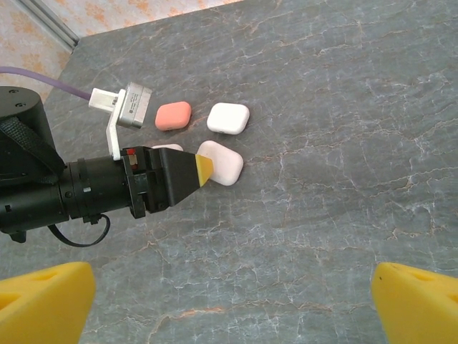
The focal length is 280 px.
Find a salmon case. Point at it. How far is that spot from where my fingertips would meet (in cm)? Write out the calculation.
Where the fingertips would meet: pixel (233, 275), depth ≈ 9.3 cm
Salmon case: pixel (173, 115), depth ≈ 43.0 cm
Forward = object depth - fingertip depth = 43.0 - 9.3 = 33.7 cm
Right of the fingertips ≈ -9.0 cm
Down from the fingertips ≈ -11.8 cm
Straight-line distance = sqrt(forward^2 + right^2 + down^2) = sqrt(33.7^2 + (-9.0)^2 + (-11.8)^2) = 36.8 cm
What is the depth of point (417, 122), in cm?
30.1
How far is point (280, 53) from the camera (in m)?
0.42
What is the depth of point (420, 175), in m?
0.28
